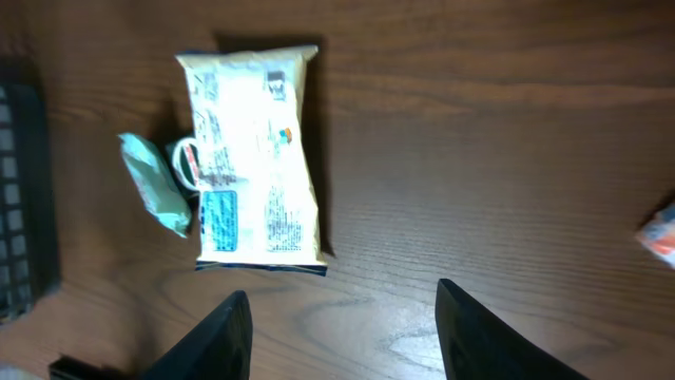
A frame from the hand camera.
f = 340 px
**Which direction and how far sideways to align the fingertips with the packet at pixel (258, 214)? No need to be exact.**
7 centimeters left to line up with the packet at pixel (258, 214).

**How far is it, along the gripper's heading, from the fingertips to the packet at pixel (258, 214)? No need to be exact.**
Looks like 21 centimeters.

